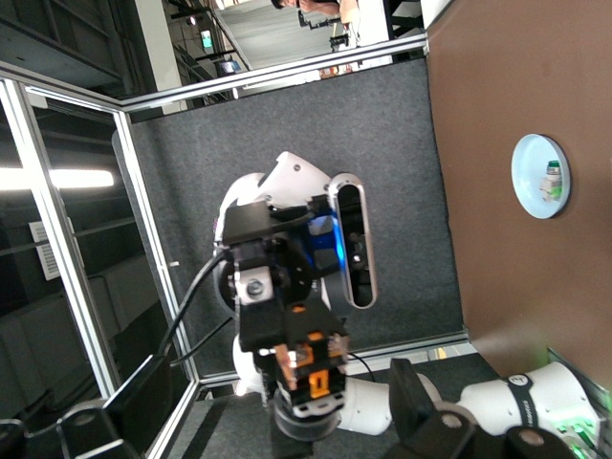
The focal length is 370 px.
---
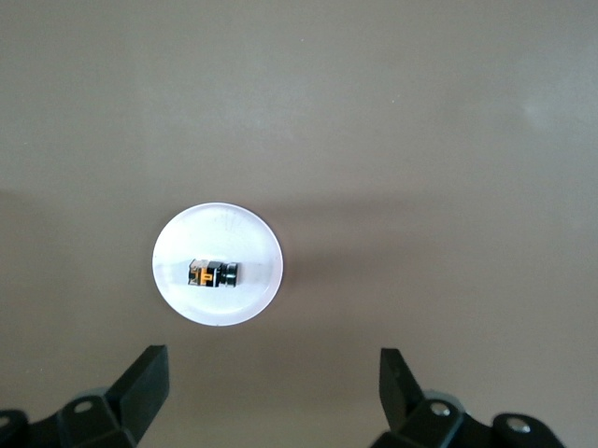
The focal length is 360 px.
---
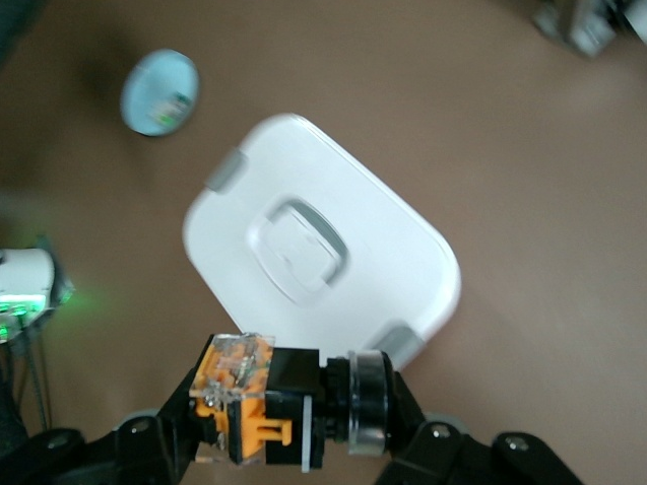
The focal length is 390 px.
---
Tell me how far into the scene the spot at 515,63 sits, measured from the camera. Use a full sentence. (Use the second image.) From where the picture was taken, the spot at 515,63 is about 0.5 m away.
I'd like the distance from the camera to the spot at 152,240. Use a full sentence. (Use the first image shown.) The image puts the spot at 152,240 at a depth of 1.5 m.
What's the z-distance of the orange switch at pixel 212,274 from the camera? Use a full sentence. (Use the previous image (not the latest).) Looking through the camera, the orange switch at pixel 212,274 is about 0.5 m away.
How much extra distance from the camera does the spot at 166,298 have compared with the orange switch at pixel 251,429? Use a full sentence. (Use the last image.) The depth gap between the orange switch at pixel 251,429 and the farther spot at 166,298 is 0.6 m.
